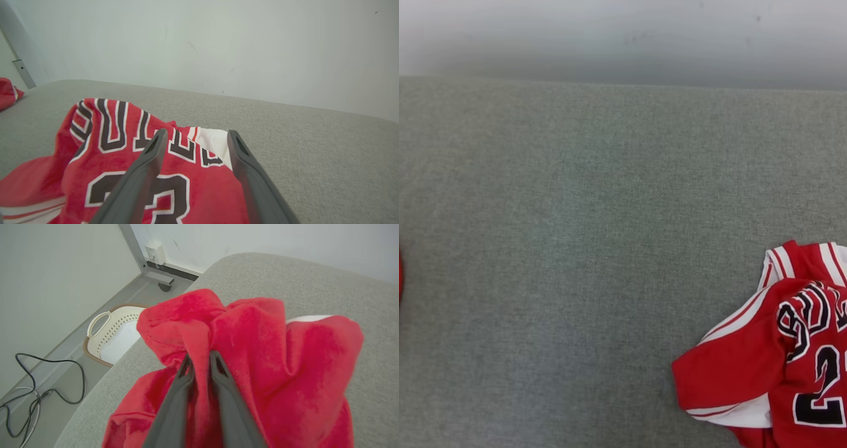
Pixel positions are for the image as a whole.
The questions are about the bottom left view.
(1) Distance between point [286, 236] and point [336, 245] please
(A) 0.131 m
(B) 0.062 m
Solution: A
(2) In this picture, how far from the camera is point [284, 248]?
(A) 0.476 m
(B) 0.931 m
Solution: A
(3) What's the depth to point [112, 399]?
(A) 0.161 m
(B) 0.085 m
Solution: A
